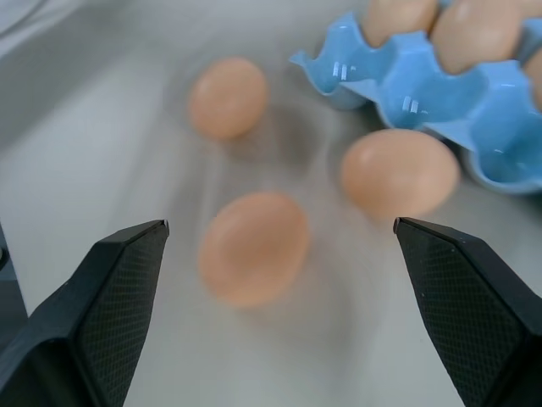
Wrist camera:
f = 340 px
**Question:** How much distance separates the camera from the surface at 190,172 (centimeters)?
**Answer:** Approximately 19.5 centimeters.

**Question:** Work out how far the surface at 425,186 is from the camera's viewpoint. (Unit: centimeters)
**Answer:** 13.8 centimeters.

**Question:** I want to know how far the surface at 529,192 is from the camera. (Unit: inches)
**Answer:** 6.3 inches.

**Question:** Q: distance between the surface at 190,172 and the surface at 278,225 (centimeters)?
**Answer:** About 8.7 centimeters apart.

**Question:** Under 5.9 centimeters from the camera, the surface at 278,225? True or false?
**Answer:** false

